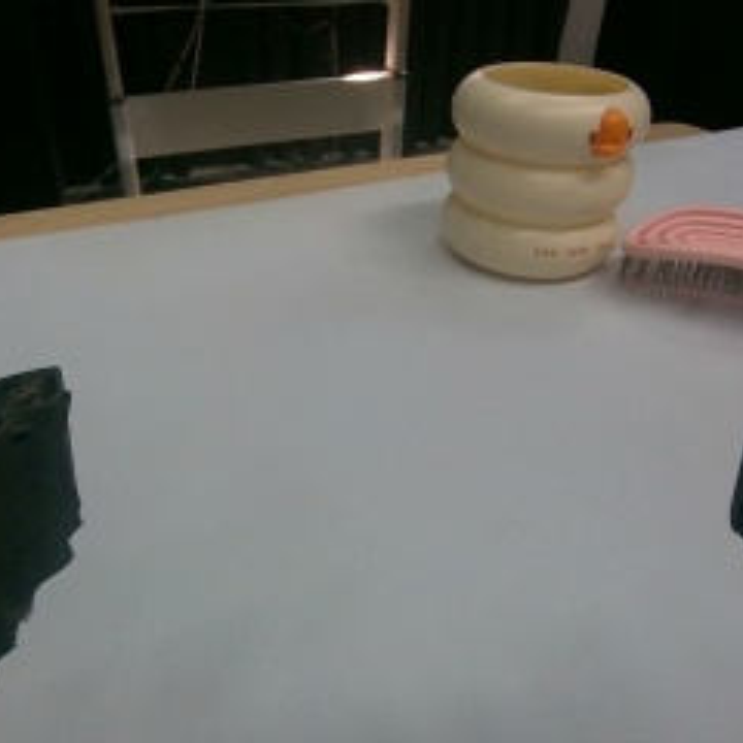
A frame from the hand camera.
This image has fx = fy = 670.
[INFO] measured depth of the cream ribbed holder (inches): 13
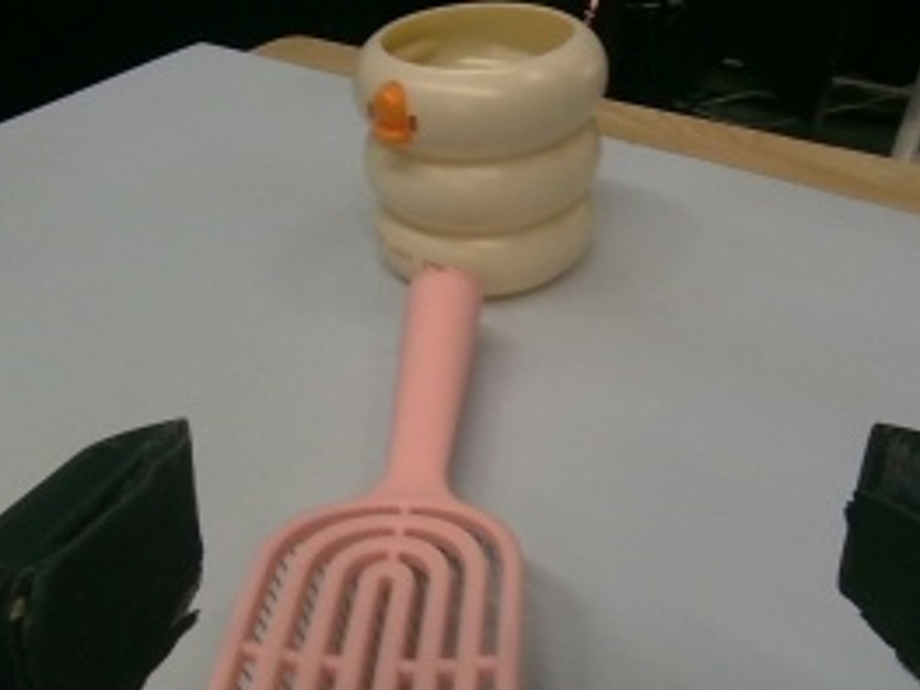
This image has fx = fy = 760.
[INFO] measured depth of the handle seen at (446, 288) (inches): 11
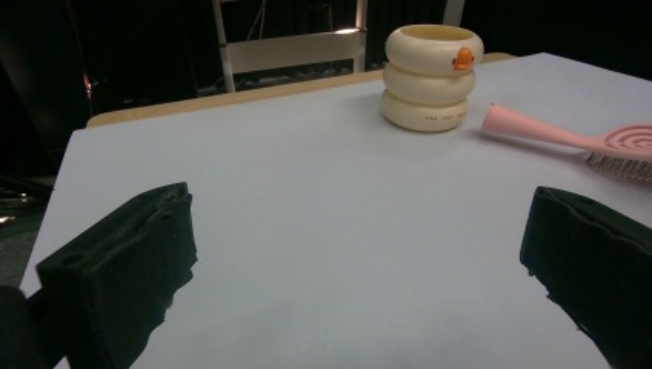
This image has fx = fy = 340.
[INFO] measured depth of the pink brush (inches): 12
